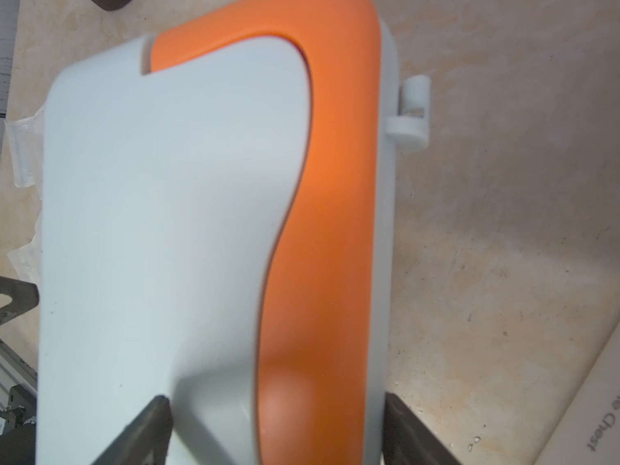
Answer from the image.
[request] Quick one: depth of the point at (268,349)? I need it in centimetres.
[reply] It's roughly 7 centimetres from the lens.
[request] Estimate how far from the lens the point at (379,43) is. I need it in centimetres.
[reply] About 7 centimetres.
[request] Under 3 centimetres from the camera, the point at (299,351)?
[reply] No
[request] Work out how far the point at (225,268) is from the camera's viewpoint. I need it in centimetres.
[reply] Maybe 8 centimetres.
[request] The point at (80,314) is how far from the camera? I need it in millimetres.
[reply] The point at (80,314) sits about 101 millimetres away.
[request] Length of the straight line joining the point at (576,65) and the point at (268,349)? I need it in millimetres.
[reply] Looks like 232 millimetres.
